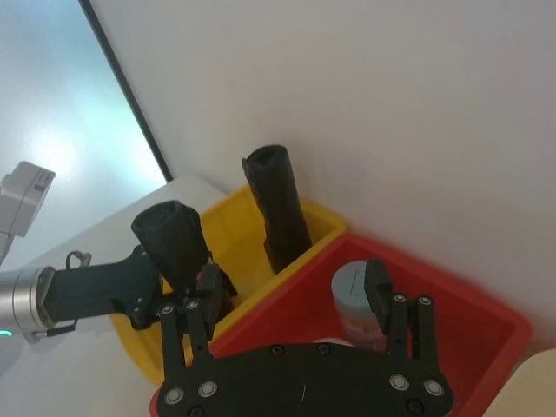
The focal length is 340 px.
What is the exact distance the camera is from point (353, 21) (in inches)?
9.75

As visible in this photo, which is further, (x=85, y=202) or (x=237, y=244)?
(x=85, y=202)

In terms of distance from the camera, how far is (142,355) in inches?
11.60

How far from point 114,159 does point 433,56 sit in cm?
82.6

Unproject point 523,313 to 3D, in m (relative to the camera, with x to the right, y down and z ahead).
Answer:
(0.190, 0.082, 0.263)

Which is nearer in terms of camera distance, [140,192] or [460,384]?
[460,384]

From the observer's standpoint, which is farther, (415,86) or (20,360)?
(20,360)

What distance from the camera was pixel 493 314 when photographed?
0.839ft

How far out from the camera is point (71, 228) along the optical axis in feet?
3.094

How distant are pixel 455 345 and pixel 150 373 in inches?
10.44

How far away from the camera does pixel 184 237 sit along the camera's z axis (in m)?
0.295

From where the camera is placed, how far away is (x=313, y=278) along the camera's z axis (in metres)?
0.338

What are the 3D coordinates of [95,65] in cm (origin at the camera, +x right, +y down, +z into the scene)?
(-39.9, -30.9, 73.2)

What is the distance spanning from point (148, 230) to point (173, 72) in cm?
35.7

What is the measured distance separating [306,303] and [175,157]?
1.784 ft

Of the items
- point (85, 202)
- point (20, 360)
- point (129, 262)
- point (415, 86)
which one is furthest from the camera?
point (85, 202)

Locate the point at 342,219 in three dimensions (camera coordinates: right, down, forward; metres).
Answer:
(0.071, 0.012, 0.384)

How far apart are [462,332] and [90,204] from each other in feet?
3.025

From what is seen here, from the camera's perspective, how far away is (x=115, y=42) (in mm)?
674

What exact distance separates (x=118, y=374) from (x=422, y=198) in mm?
364

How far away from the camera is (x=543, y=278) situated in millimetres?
236

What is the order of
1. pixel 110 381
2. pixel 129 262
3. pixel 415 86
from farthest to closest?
pixel 110 381 → pixel 129 262 → pixel 415 86

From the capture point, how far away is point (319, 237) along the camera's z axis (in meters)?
0.407
